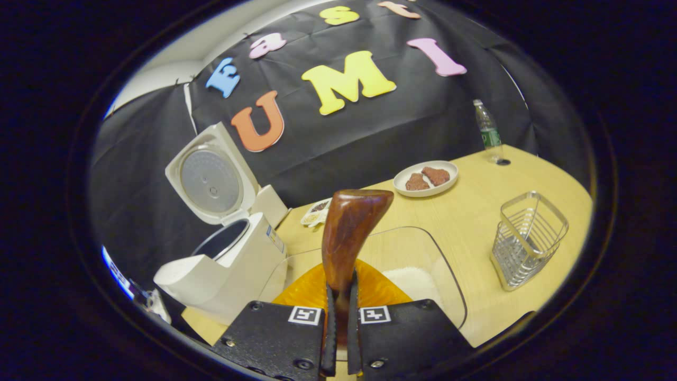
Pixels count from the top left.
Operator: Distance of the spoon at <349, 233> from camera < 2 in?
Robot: no
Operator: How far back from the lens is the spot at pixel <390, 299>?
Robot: 74 mm
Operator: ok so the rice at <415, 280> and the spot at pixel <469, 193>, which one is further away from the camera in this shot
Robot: the spot at pixel <469, 193>
